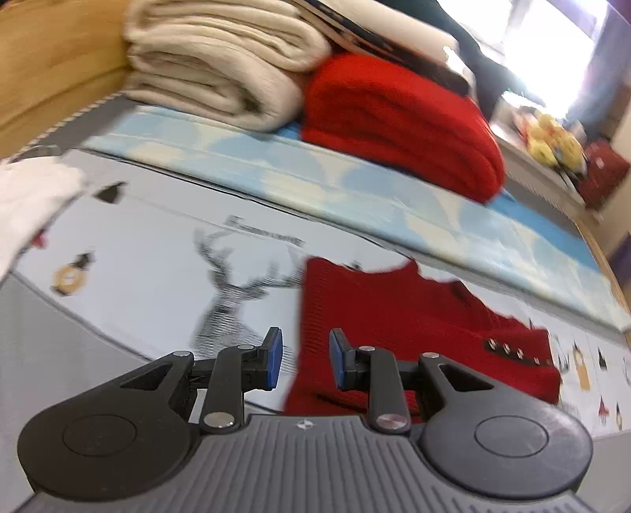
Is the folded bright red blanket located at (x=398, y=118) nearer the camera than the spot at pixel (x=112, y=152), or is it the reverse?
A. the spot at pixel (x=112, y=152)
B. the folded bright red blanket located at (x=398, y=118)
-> A.
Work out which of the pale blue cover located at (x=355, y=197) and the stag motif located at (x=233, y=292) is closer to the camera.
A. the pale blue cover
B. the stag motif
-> B.
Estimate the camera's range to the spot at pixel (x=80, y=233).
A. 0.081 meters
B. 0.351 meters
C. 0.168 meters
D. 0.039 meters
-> B.
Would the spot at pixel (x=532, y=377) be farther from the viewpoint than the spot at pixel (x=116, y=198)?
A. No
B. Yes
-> A.
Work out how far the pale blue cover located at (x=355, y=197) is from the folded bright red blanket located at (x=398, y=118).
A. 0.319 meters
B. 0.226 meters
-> B.
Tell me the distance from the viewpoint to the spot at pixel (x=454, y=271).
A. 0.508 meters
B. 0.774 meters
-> A.
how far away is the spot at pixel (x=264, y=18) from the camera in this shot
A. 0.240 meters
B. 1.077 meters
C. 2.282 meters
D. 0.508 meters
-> D.
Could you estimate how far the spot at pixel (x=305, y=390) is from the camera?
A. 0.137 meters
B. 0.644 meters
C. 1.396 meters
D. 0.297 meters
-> D.
